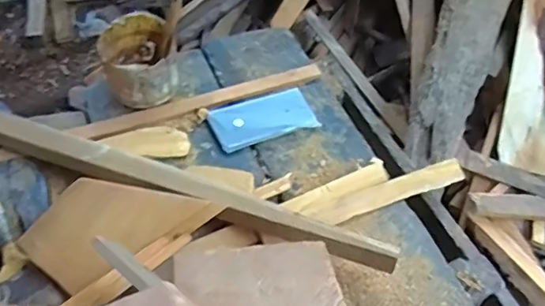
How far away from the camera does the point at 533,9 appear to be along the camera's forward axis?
1289 mm

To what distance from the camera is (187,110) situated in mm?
887

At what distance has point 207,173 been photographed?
2.544 ft

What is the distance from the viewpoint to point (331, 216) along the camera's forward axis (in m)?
0.77

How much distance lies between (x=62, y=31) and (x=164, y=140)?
1312mm

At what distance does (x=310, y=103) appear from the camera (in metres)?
0.91

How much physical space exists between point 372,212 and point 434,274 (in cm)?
12.5

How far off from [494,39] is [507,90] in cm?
14.7

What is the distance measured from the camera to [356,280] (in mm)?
721

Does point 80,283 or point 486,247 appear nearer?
point 80,283

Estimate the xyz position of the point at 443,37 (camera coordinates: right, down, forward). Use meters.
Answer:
(0.440, -0.298, 1.330)

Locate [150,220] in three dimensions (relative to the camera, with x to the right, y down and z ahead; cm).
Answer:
(-16.0, 8.9, 67.7)

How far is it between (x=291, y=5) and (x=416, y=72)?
438 mm

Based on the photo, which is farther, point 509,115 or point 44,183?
point 509,115

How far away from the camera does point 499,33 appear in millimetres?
1293

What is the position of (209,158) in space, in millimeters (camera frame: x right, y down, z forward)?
(-102, 10, 837)

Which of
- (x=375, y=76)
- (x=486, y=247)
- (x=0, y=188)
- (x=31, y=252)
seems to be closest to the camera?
(x=31, y=252)

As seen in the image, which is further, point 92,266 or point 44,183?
point 44,183

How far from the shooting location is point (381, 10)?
1.68m

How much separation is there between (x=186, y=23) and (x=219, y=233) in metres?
1.14

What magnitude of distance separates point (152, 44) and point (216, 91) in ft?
0.46

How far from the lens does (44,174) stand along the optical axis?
79.3 cm

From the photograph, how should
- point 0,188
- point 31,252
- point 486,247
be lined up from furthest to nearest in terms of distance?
point 486,247
point 0,188
point 31,252
